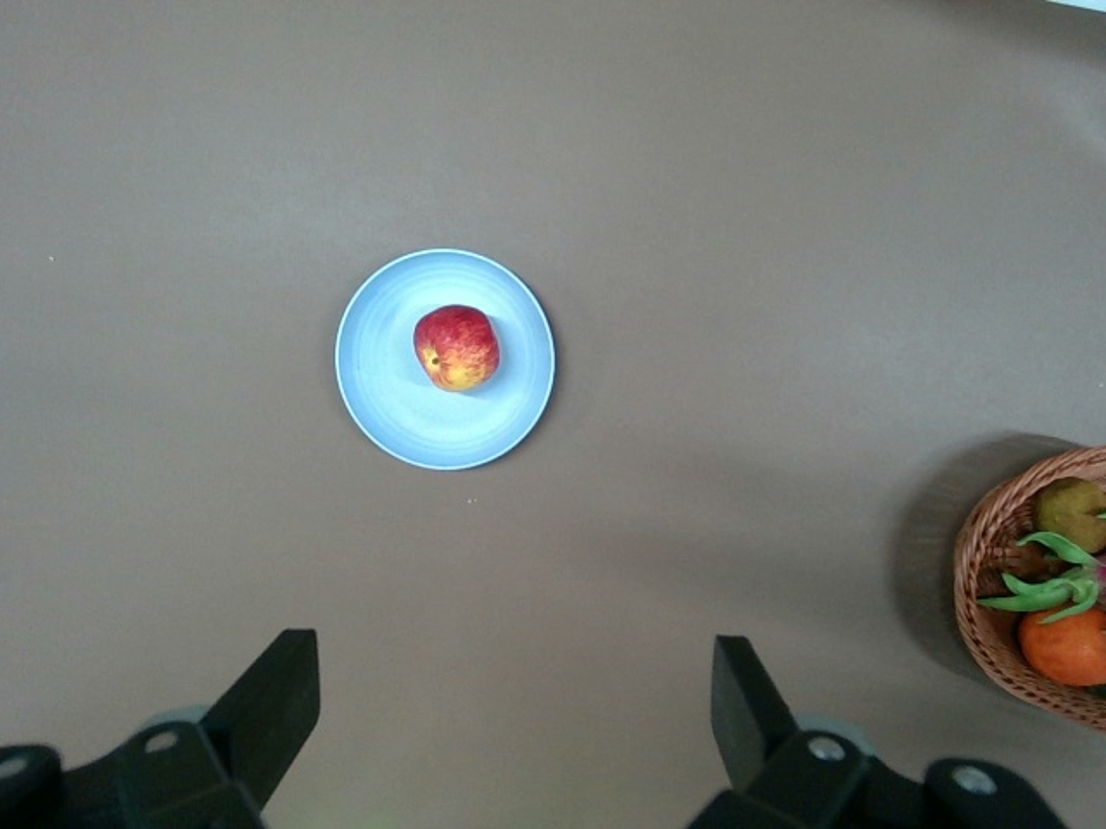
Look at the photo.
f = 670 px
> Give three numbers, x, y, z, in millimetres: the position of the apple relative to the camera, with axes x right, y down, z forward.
(-83, -61, 553)
